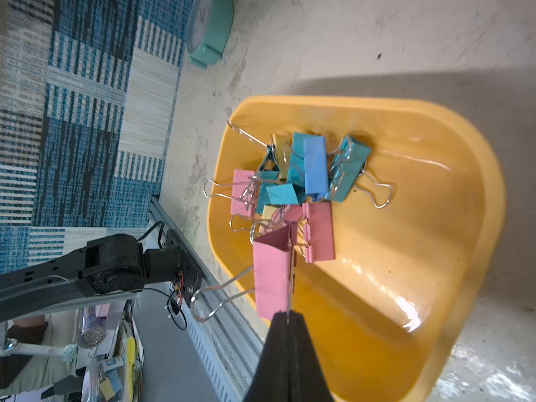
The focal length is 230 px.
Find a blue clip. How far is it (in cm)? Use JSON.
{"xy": [348, 162], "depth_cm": 18.5}
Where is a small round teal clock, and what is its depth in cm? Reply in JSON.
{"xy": [212, 13], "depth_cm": 38.7}
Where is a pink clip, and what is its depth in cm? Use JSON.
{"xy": [317, 211], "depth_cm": 21.3}
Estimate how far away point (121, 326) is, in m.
0.706
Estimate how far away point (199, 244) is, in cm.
43.5
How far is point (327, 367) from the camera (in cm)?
15.5
